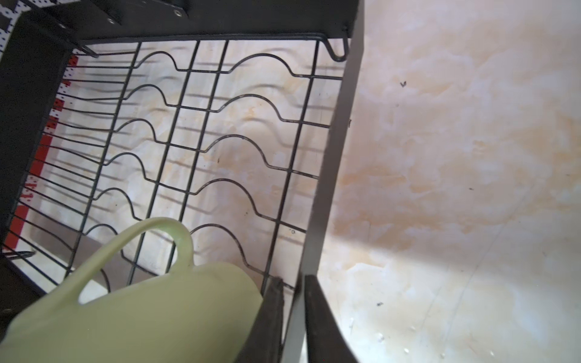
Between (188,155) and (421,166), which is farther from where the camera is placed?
(188,155)

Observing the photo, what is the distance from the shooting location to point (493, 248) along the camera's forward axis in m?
0.13

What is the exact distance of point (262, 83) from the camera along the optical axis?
178 millimetres

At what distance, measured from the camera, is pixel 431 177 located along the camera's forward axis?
5.71 inches

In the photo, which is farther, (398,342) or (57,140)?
(57,140)

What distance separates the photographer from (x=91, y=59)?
286mm

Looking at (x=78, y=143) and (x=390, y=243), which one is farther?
(x=78, y=143)

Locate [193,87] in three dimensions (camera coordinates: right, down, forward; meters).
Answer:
(-0.099, -0.085, 0.203)

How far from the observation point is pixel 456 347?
127mm

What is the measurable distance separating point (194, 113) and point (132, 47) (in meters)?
0.15

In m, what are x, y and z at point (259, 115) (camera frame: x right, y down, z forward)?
(-0.028, -0.051, 0.175)

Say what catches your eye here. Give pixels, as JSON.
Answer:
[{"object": "pale green mug", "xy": [141, 308]}]

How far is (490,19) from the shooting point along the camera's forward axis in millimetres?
150

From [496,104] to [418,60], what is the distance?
6.1 cm

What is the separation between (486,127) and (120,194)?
0.33 meters

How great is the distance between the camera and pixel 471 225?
0.442ft

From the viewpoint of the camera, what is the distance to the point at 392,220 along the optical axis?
147mm

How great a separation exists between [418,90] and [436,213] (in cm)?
8.7
